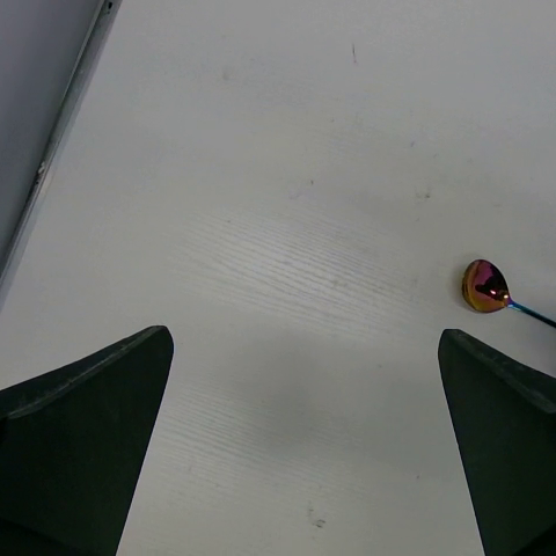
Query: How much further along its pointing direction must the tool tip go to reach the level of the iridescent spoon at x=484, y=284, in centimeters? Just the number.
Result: 14.0
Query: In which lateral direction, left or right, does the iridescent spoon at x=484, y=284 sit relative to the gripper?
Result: right
